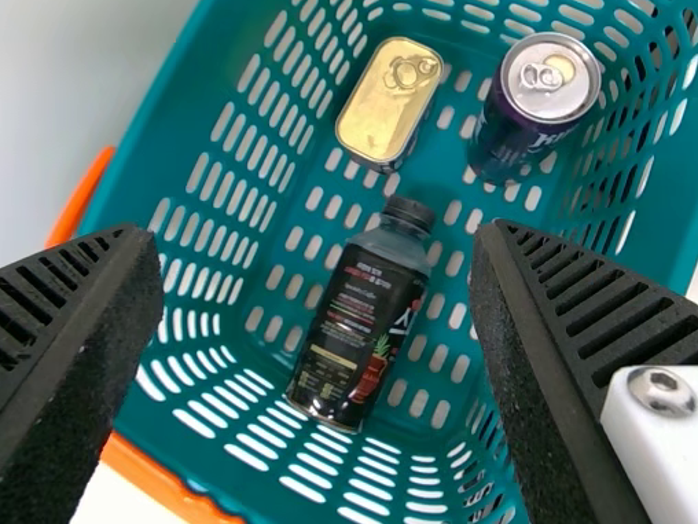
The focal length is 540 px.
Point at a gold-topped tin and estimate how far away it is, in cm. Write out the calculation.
Location: (390, 103)
Edges: (358, 158), (418, 43)
Span in the image = √((418 - 358)² + (158 - 43)²) = 130 px
True span ≈ 10.3 cm
Distance = focal length · true span / span in the image = 540 · 10.3 / 130 = 42.8 cm
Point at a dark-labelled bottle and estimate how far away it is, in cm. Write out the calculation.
Location: (359, 326)
Edges: (319, 420), (413, 201)
Span in the image = √((413 - 319)² + (420 - 201)²) = 238 px
True span ≈ 16.1 cm
Distance = focal length · true span / span in the image = 540 · 16.1 / 238 = 36.5 cm
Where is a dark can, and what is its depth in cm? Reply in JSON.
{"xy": [535, 109], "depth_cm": 29.7}
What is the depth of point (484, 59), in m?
0.465
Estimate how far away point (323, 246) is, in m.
0.446
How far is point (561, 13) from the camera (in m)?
0.385
